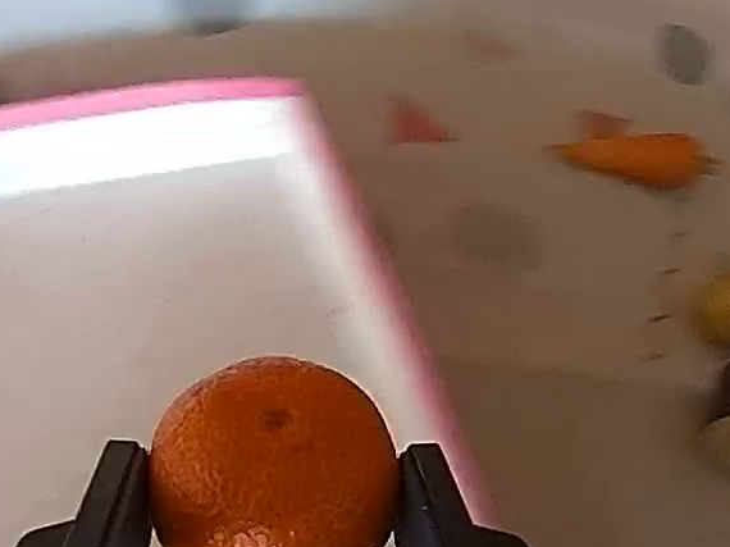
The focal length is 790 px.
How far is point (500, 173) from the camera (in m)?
0.265
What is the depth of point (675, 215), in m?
0.268
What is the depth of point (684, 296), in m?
0.244
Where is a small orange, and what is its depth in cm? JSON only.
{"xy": [272, 464], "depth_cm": 10.2}
